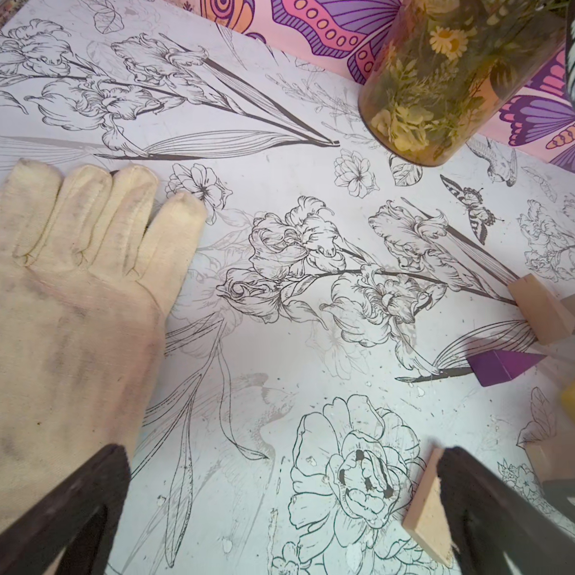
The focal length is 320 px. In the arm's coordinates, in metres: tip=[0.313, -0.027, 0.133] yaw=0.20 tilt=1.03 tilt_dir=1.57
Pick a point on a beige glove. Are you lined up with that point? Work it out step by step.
Beige glove: pixel (5, 323)
Going straight down, the gripper lands at: (222, 474)
Gap right in the picture ≈ -0.136 m
Gap up in the picture ≈ 0.071 m
Picture right, in the arm's axes = (cos(yaw), sin(yaw)) = (cos(0.20), sin(0.20)) = (0.980, 0.199)
Picture up, in the arm's axes = (-sin(yaw), cos(yaw)) = (-0.199, 0.980)
Move = gap right × picture right + gap up × picture up = -0.136 × (0.980, 0.199) + 0.071 × (-0.199, 0.980) = (-0.147, 0.043) m
New position = tip + move = (0.313, -0.027) + (-0.147, 0.043) = (0.166, 0.016) m
Length of the move = √((-0.147)² + 0.043²) = 0.153 m
Lined up (within 0.02 m)? 0.153 ≥ 0.02, so no
